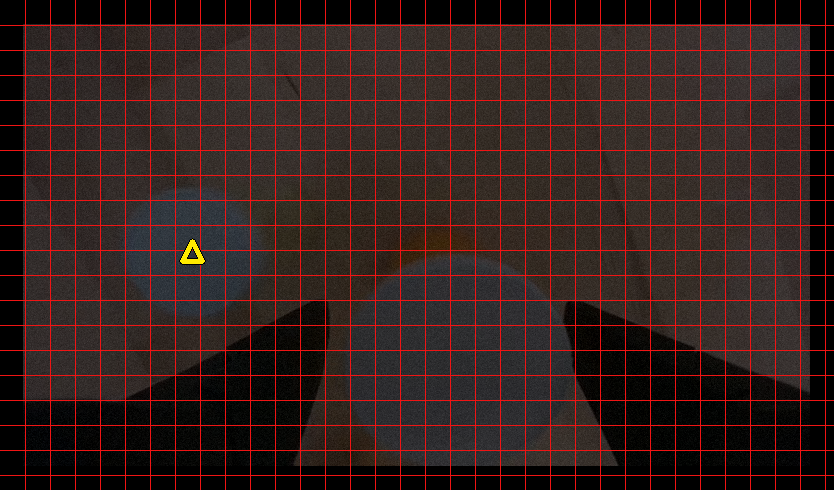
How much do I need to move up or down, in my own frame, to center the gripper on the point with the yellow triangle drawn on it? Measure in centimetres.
up 2.7 cm
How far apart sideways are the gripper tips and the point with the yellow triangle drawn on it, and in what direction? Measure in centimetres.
left 5.5 cm
